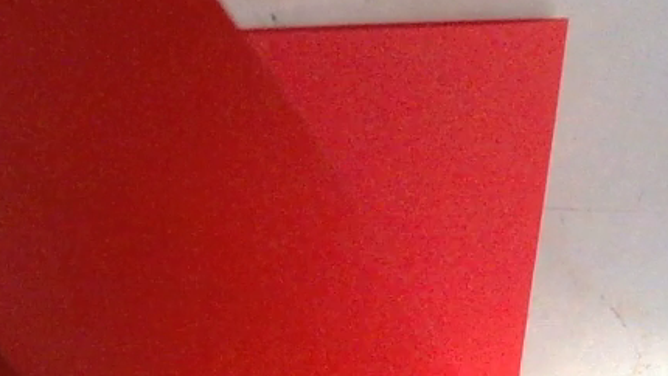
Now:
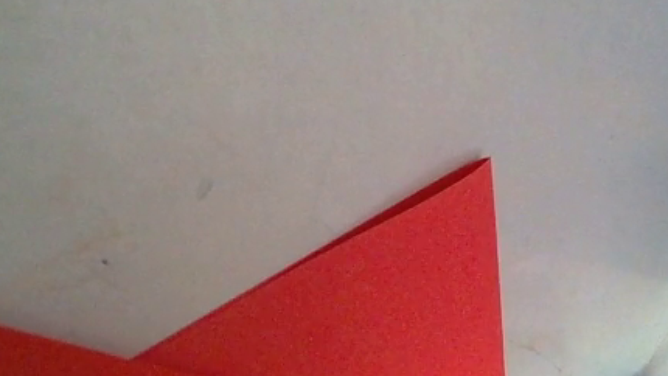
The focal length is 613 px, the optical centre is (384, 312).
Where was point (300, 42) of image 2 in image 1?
out of view
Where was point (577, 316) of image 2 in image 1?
out of view
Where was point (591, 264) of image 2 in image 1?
out of view
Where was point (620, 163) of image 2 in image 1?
out of view
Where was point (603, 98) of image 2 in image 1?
out of view
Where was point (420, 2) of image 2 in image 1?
out of view
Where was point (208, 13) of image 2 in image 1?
out of view
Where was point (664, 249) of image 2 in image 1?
out of view
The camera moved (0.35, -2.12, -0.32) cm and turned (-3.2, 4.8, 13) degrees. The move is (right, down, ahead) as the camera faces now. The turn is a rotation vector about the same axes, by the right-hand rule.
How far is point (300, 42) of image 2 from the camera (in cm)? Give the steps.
Same point in image 1: out of view, so can't triangulate
Estimated depth ≈ 6.0 cm
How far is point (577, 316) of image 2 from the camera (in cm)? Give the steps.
Same point in image 1: out of view, so can't triangulate
Estimated depth ≈ 12.7 cm
